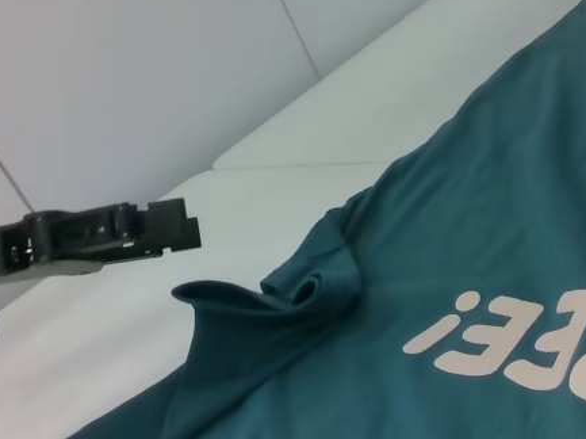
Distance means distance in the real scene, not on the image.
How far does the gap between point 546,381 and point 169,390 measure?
0.700 ft

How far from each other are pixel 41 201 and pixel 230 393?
482 millimetres

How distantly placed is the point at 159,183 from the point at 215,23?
0.638 ft

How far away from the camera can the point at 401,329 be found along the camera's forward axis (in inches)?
16.48

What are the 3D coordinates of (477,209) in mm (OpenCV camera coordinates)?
(113, -6, 497)

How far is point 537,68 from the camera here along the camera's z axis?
646 millimetres

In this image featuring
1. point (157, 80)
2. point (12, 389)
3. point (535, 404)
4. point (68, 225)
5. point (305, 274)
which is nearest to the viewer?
point (535, 404)

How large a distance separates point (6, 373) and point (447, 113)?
0.409 metres

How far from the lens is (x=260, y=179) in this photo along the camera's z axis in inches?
30.59

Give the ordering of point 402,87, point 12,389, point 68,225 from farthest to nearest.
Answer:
1. point 402,87
2. point 12,389
3. point 68,225

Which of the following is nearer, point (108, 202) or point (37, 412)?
point (37, 412)

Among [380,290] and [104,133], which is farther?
[104,133]

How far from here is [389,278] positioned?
46.8 centimetres

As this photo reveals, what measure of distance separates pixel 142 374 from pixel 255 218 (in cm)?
19.3

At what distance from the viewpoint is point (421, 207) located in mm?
536

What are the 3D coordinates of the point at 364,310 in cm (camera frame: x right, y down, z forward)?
(4.0, 5.1, 45.3)

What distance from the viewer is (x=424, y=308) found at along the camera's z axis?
16.82 inches

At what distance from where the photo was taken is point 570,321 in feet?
1.185

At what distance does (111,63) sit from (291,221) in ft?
1.136

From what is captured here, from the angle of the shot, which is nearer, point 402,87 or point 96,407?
point 96,407

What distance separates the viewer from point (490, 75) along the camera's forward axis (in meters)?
0.710

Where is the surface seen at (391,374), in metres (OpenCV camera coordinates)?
(0.047, 0.074, 0.390)

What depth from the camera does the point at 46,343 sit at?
667mm
